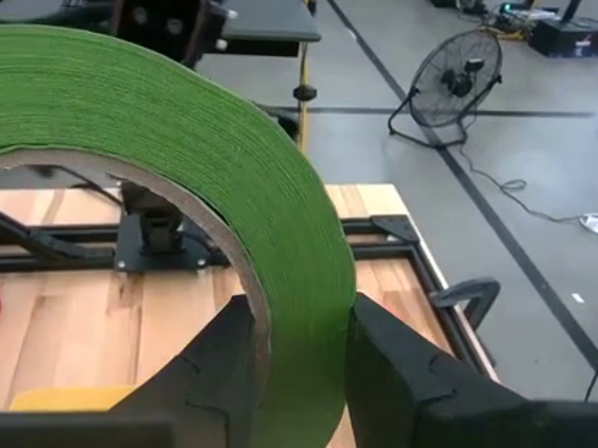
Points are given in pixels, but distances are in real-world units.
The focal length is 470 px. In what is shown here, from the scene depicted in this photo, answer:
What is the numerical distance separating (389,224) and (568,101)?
330.1cm

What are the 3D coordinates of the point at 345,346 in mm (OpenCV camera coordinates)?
(9, 26, 99)

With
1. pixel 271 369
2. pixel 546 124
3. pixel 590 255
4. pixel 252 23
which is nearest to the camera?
pixel 271 369

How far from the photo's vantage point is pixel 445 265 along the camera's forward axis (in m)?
2.01

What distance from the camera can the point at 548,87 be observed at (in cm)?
358.2

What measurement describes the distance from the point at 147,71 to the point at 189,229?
1.945 feet

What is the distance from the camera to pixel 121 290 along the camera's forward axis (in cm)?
60.1

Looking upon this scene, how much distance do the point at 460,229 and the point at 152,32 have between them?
2123mm

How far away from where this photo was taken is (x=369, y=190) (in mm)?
839

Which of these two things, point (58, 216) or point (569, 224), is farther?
point (569, 224)

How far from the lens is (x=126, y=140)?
8.1cm

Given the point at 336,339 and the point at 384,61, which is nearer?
the point at 336,339

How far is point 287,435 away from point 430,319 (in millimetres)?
571

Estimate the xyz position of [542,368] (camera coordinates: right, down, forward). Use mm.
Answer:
(830, 495, 1675)

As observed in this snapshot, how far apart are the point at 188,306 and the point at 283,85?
2.72 meters

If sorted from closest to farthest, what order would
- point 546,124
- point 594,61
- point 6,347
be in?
point 6,347, point 546,124, point 594,61

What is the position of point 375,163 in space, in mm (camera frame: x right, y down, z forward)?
(399, -322, 2561)

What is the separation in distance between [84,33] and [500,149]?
3.03 meters

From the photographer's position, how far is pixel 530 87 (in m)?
3.55

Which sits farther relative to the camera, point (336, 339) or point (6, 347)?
point (6, 347)

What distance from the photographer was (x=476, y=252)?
2.10 meters

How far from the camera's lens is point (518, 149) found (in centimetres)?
285.5

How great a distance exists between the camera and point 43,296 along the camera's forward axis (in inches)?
22.64
